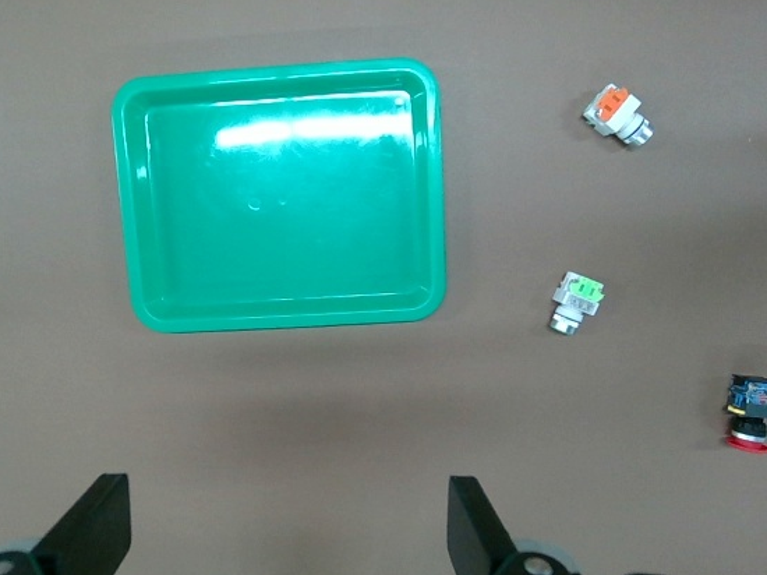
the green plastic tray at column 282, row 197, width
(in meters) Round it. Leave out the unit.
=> 0.33
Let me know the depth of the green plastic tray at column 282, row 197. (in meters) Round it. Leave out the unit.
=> 0.58
